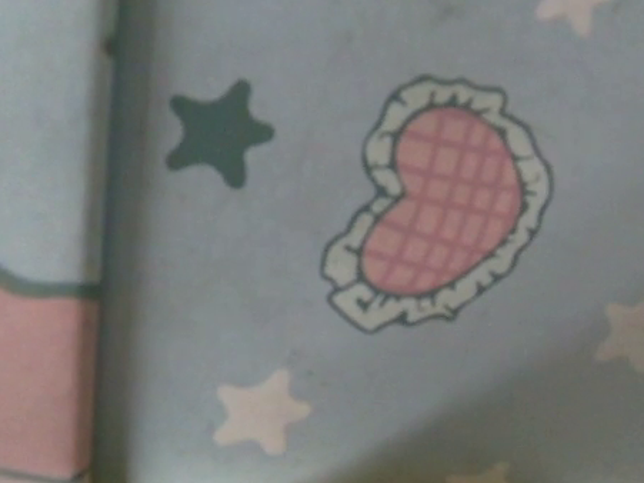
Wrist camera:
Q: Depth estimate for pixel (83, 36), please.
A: 0.047 meters
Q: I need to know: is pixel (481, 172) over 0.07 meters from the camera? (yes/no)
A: no
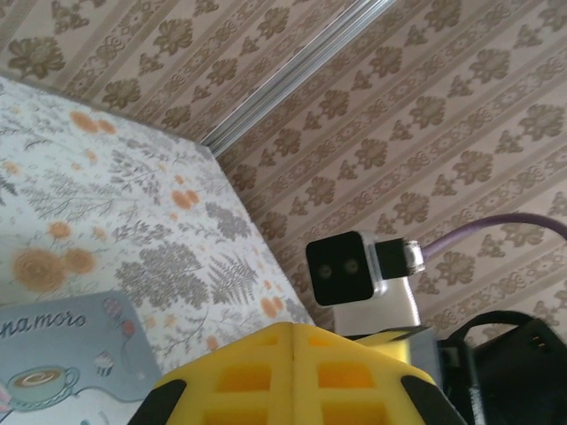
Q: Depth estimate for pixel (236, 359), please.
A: 0.072 meters
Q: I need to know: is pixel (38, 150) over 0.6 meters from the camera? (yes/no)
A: no
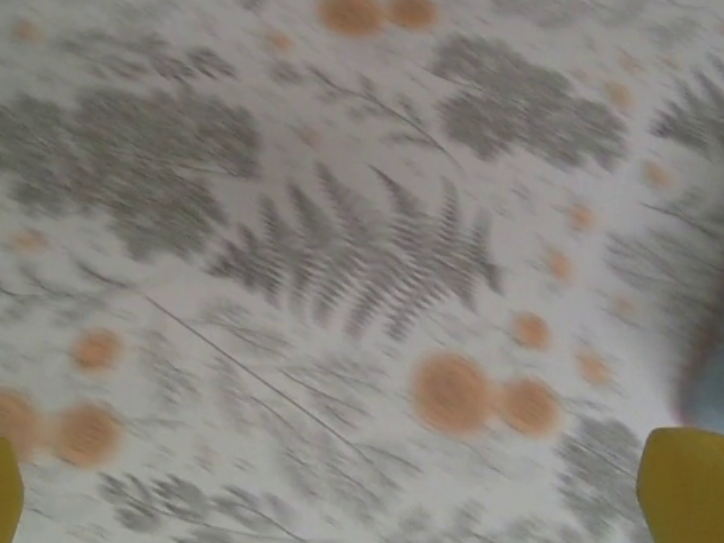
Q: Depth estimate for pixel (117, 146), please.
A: 0.327 meters
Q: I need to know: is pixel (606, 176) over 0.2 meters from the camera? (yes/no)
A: yes
